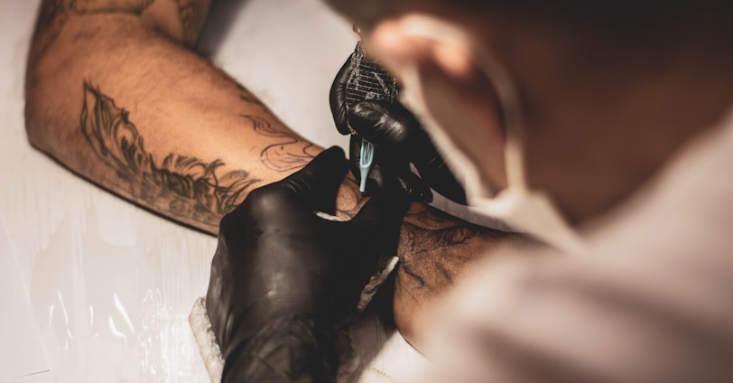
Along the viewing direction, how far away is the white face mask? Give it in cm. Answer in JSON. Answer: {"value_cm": 41.0}
